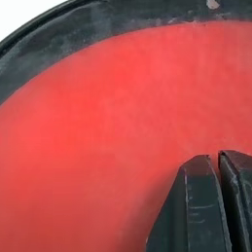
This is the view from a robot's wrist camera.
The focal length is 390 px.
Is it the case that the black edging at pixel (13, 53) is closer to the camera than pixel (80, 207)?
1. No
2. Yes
1
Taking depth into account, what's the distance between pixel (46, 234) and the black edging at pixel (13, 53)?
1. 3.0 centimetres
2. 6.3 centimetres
2
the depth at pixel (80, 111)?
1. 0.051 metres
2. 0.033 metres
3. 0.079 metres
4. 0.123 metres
4
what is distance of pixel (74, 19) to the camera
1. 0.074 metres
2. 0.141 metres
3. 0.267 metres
2
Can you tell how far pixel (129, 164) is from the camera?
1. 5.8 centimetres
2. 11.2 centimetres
2
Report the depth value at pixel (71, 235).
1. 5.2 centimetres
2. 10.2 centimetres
2
